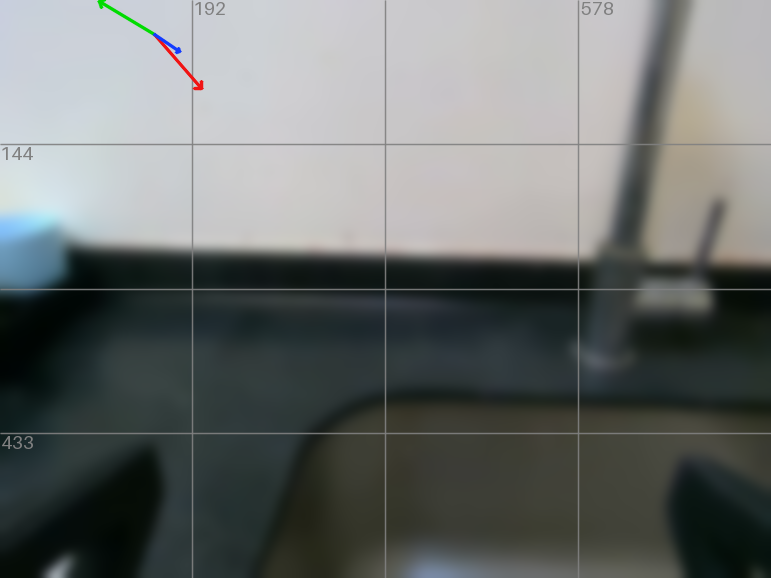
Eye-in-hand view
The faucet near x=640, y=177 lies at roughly 14.1 inches from the camera.
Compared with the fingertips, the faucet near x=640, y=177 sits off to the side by 5.7 inches to the right.
